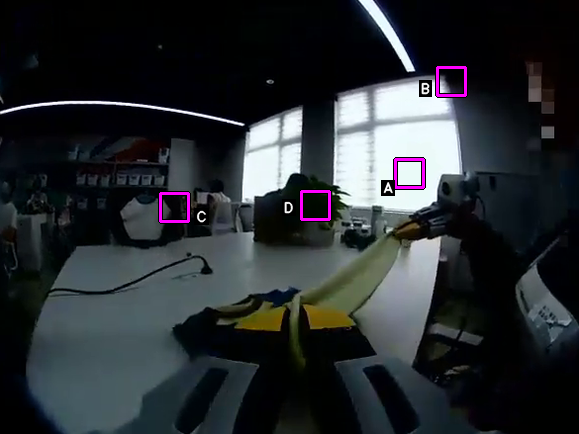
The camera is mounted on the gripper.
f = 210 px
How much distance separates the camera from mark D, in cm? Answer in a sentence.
It's 108 cm away.

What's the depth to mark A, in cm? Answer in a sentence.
Mark A sits about 219 cm away.

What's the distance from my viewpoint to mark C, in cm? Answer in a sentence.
I'd estimate 113 cm.

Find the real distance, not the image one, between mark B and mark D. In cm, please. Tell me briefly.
About 247 cm, straight-line.

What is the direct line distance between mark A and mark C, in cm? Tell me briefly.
Around 245 cm, point to point.

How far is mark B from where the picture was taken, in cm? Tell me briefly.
Maybe 153 cm.

